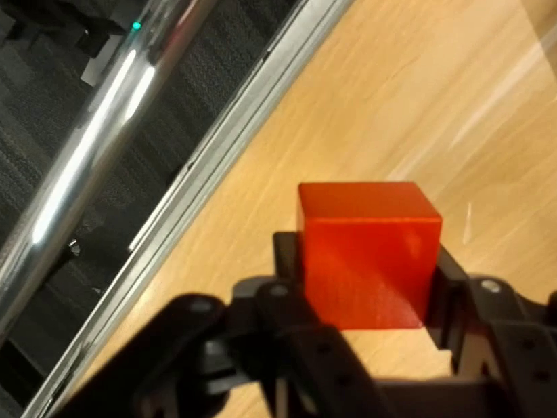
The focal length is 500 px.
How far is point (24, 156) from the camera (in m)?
1.10
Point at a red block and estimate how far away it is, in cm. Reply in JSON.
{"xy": [369, 270], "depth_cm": 14.1}
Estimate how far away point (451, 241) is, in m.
0.21
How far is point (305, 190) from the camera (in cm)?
15.5
